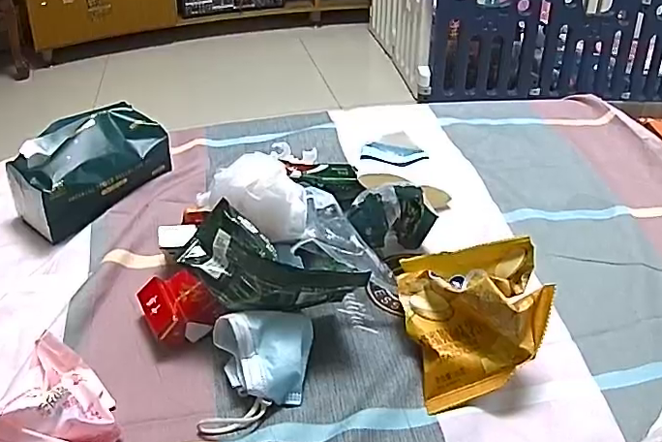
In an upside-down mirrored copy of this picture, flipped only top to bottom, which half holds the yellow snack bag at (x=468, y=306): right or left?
right
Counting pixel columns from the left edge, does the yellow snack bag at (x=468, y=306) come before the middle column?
no
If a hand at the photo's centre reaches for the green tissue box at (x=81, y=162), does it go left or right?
left
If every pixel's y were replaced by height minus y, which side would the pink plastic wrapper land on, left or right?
left
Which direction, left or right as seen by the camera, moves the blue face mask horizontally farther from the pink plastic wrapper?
right
